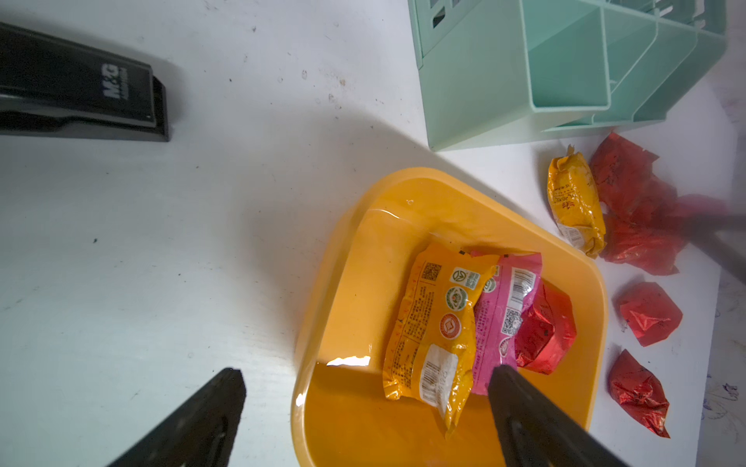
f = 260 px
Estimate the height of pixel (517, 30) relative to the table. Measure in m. 0.084
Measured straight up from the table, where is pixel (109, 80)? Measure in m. 0.033
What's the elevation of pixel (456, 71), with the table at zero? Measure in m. 0.039
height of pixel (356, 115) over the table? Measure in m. 0.000
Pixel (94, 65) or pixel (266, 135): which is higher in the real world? pixel (94, 65)
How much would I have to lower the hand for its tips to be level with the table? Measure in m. 0.093
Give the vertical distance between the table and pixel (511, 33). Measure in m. 0.081
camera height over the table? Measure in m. 0.180
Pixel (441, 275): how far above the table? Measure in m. 0.031
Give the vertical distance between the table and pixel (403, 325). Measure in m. 0.019
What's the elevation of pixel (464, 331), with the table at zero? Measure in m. 0.053
